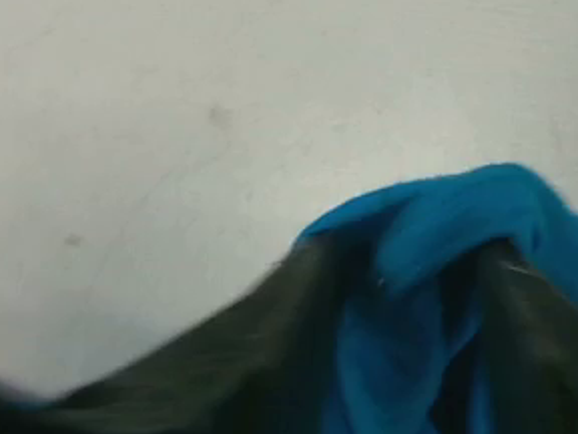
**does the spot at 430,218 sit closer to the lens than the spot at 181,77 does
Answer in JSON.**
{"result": true}

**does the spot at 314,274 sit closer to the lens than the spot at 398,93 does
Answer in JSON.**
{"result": true}

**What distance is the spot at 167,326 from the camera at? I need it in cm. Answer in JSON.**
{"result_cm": 52}

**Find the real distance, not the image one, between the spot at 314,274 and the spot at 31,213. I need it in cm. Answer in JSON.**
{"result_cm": 48}

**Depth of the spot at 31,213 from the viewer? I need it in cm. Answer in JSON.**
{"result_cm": 57}

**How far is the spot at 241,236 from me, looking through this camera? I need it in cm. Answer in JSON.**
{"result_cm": 51}

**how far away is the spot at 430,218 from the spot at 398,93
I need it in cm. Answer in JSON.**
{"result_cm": 34}

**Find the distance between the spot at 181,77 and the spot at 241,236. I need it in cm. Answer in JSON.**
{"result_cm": 11}

